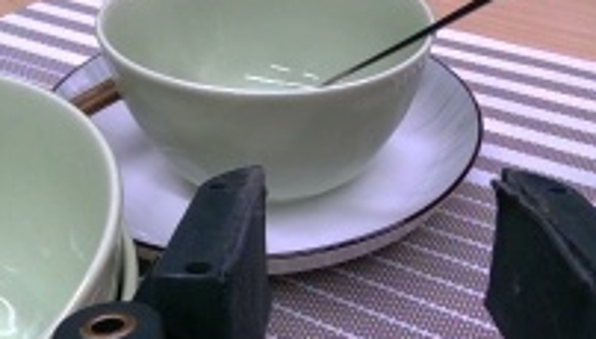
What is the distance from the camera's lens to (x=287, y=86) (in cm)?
29.2

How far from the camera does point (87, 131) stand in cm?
15.2

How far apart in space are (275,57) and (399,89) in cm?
9.9

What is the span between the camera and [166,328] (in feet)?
0.240

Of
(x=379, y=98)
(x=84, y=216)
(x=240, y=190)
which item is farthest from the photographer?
(x=379, y=98)

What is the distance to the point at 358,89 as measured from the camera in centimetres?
19.6

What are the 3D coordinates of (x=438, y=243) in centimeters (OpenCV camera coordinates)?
(5.4, 2.9, 24.4)

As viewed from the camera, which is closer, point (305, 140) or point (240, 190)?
point (240, 190)

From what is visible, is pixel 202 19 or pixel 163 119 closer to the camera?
pixel 163 119

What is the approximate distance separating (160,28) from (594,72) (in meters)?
0.242

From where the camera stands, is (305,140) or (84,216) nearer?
(84,216)

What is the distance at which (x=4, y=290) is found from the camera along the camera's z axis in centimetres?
17.7

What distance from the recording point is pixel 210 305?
2.85 inches

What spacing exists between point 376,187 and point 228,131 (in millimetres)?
82

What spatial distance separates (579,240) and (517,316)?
0.063 feet

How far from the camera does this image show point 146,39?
0.260 m

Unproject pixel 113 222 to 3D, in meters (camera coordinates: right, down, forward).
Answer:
(-0.036, 0.010, 0.126)

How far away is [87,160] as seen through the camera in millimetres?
153

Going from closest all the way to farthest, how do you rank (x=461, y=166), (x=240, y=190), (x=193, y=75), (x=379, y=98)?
(x=240, y=190) → (x=379, y=98) → (x=461, y=166) → (x=193, y=75)

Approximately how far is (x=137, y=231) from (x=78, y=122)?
9.0 cm

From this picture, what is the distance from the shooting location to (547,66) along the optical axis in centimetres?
36.4

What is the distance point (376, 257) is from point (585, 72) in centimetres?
20.1

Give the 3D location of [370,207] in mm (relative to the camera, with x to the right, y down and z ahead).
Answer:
(28, 15, 250)
